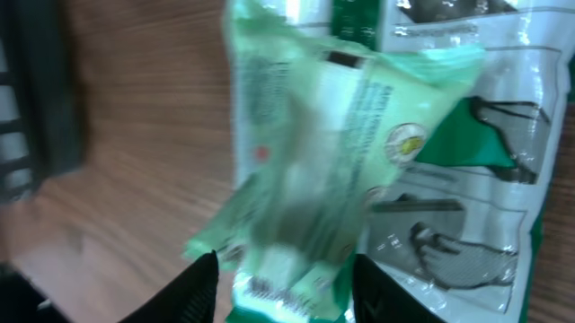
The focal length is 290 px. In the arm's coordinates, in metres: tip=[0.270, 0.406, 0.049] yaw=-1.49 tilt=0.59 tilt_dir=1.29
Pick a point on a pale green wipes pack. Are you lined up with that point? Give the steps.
Pale green wipes pack: pixel (342, 107)
Where the gripper would land: (293, 259)
Error right in the picture ≈ 0.014 m
Error up in the picture ≈ 0.052 m
Picture right, in the arm's axes = (cos(yaw), sin(yaw)) = (cos(-1.49), sin(-1.49)) = (0.081, -0.997)
Picture up, in the arm's axes = (-sin(yaw), cos(yaw)) = (0.997, 0.081)
Move = error right · picture right + error up · picture up = 0.014 · (0.081, -0.997) + 0.052 · (0.997, 0.081) = (0.053, -0.010) m
Goal = tip + move = (0.270, 0.406) + (0.053, -0.010) = (0.323, 0.396) m
Length of the move = √(0.053² + (-0.010)²) = 0.054 m
Lined up (within 0.02 m)? 0.054 ≥ 0.02, so no
